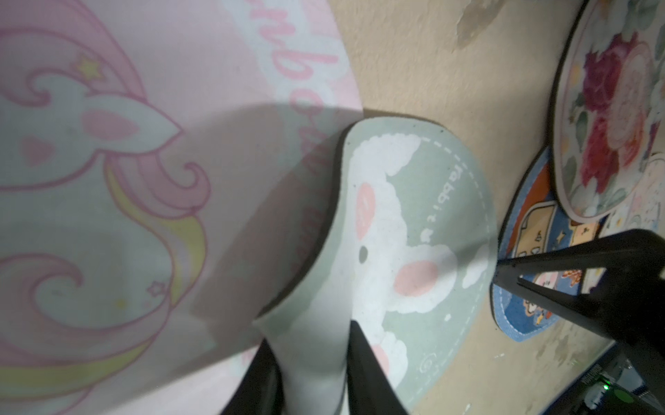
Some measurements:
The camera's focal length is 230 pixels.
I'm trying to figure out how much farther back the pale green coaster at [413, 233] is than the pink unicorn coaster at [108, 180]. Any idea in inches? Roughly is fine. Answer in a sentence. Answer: The distance from the camera to the pale green coaster at [413, 233] exceeds that to the pink unicorn coaster at [108, 180] by 2 in.
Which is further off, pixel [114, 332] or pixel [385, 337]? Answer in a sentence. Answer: Comparing pixel [114, 332] with pixel [385, 337], the object at greater depth is pixel [385, 337].
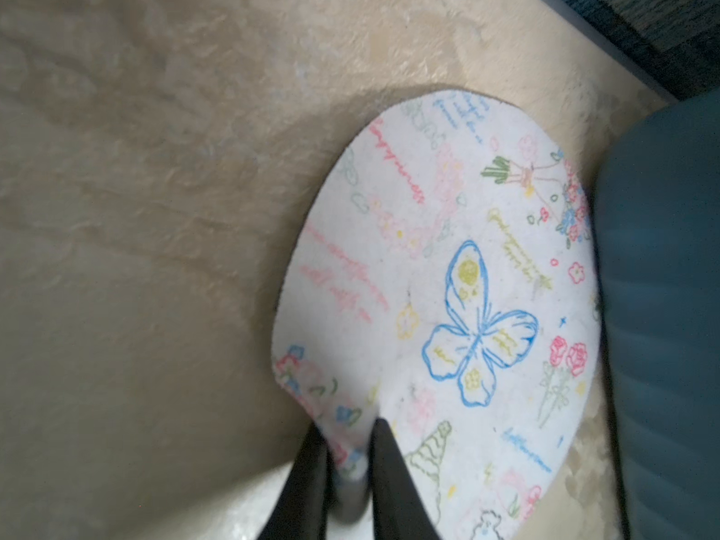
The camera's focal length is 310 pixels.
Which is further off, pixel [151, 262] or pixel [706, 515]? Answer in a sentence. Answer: Comparing pixel [151, 262] with pixel [706, 515], the object at greater depth is pixel [706, 515].
